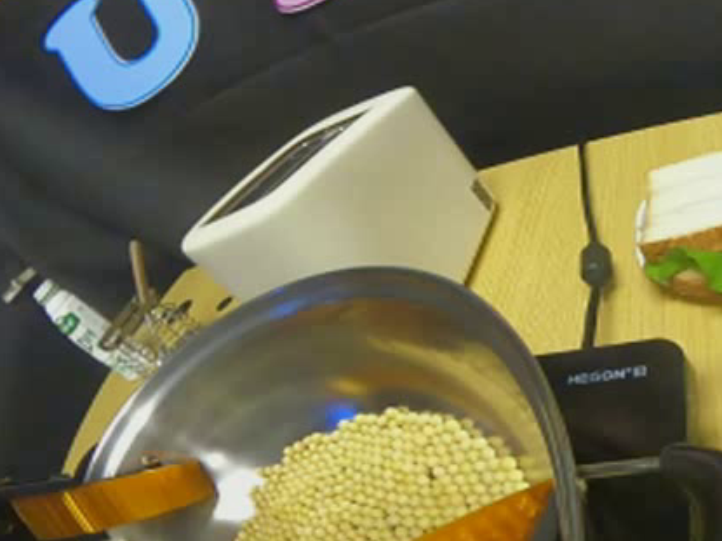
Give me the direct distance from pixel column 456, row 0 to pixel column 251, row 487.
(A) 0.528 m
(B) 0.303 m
A
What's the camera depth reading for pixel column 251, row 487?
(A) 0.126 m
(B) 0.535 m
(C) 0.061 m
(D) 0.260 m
D
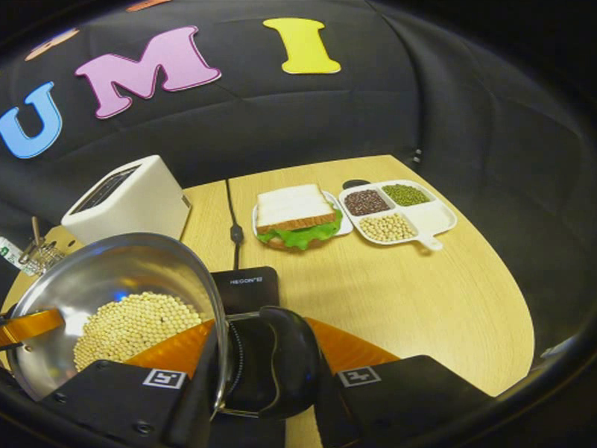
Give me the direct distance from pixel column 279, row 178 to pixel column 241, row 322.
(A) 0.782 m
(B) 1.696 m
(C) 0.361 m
C
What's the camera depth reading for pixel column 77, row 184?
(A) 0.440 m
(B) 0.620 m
A
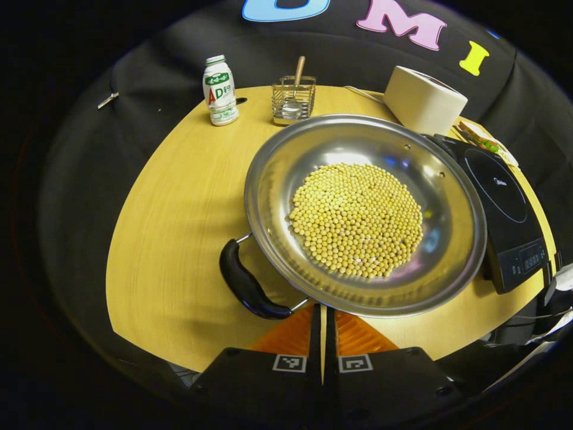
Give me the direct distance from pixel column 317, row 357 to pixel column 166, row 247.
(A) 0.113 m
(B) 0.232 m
B
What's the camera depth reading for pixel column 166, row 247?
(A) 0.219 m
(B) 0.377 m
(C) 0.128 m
A
